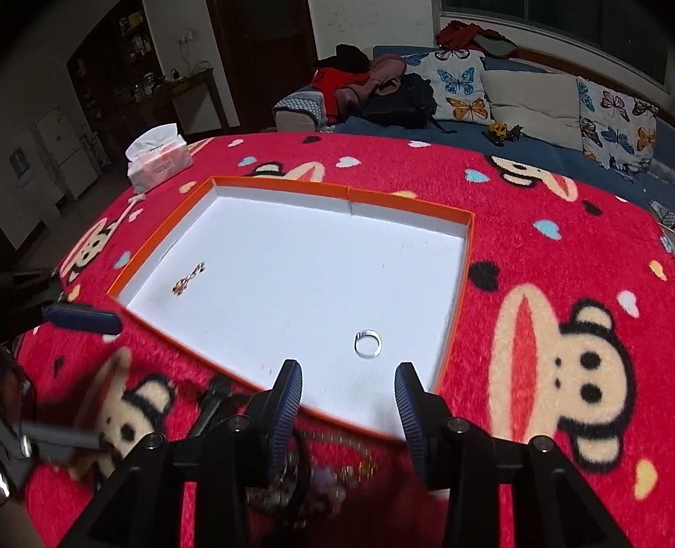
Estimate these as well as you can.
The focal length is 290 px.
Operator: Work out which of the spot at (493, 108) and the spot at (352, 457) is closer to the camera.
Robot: spot at (352, 457)
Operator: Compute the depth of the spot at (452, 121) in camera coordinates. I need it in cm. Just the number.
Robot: 127.5
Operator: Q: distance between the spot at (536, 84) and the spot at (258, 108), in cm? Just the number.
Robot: 218.3
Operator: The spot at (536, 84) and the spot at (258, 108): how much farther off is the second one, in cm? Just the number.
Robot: 121.6
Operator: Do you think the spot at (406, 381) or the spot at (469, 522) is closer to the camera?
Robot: spot at (469, 522)
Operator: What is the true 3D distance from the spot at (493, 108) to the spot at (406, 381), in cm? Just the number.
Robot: 168.7
